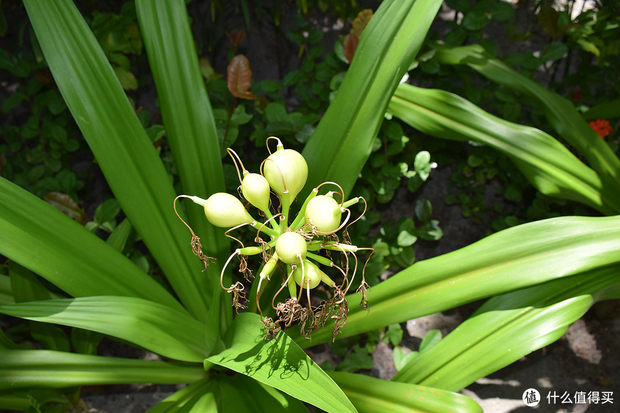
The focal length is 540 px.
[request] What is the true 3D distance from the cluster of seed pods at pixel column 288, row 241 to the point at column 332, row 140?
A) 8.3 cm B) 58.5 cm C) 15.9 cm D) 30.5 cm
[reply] D
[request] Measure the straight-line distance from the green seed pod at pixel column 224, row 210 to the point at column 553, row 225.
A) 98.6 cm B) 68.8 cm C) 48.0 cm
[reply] C
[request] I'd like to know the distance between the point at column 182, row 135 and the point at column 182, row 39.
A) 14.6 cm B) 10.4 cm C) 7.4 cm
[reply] A
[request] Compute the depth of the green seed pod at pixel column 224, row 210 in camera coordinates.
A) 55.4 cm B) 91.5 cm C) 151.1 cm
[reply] A
